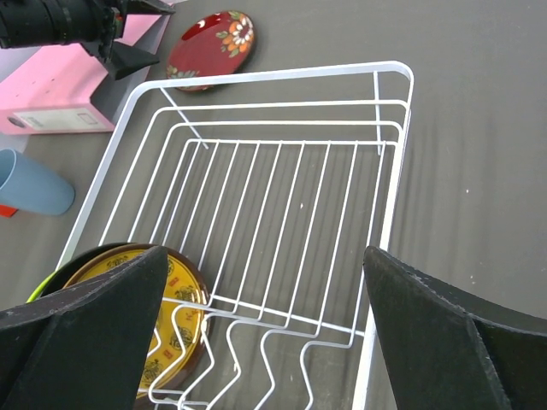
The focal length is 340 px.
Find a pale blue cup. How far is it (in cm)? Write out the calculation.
Pixel: (31, 188)
Edges: (27, 210), (40, 164)
Apparent size = √((40 - 27)² + (210 - 164)²) = 48 px
Real size ≈ 7.1 cm
Depth = focal length · real size / apparent size = 340 · 7.1 / 48 = 50.3 cm
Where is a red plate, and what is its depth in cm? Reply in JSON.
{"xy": [215, 46], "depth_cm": 53.3}
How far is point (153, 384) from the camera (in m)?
0.304
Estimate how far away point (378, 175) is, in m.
0.361
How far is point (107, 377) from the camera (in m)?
0.094
